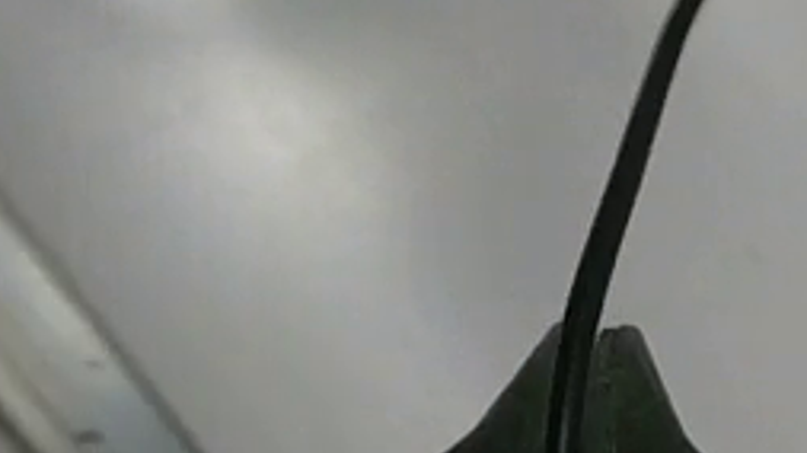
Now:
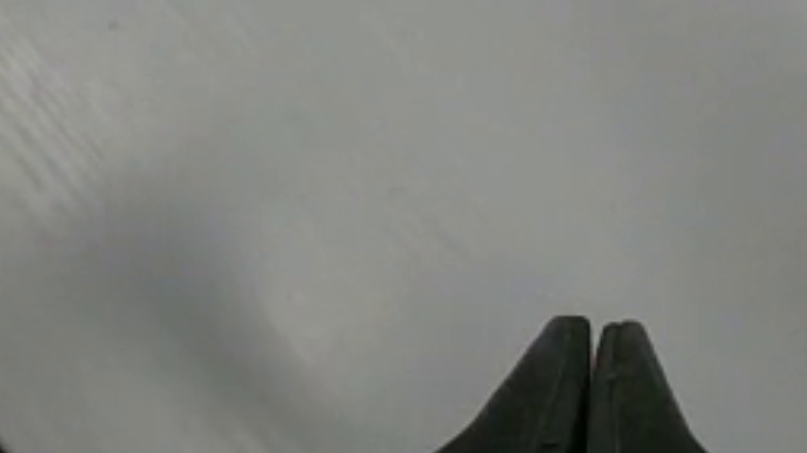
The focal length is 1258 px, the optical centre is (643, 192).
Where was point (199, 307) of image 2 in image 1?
[100, 84]
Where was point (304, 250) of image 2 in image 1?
[175, 50]
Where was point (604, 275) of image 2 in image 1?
[388, 83]
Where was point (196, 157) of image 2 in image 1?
out of view
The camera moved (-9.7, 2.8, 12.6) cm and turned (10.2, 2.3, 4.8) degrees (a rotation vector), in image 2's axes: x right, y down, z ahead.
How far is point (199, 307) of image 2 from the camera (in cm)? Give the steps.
Same point in image 1: (100, 84)
Lens distortion: small
Corrected for the turn = (100, 84) rotated by (-10.2, -2.3, -4.8) degrees = (39, 358)
Shift in x = 39 - 199 = -160 px
Pixels from centre = 39 - 643 = -604 px
Depth = (focal length * move right - pixels from centre * move ahead) / shift = (1258 * (-9.7) - (-604) * 12.6) / (-160) = (-12202.6 - (-7610.4)) / (-160) = -4592.2 / (-160) = 28.7 cm
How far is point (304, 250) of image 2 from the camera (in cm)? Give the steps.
Same point in image 1: (175, 50)
Lens distortion: small
Corrected for the turn = (175, 50) rotated by (-10.2, -2.3, -4.8) degrees = (116, 316)
Shift in x = 116 - 304 = -188 px
Pixels from centre = 116 - 643 = -527 px
Depth = (focal length * move right - pixels from centre * move ahead) / shift = (1258 * (-9.7) - (-527) * 12.6) / (-188) = (-12202.6 - (-6640.2)) / (-188) = -5562.4 / (-188) = 29.6 cm
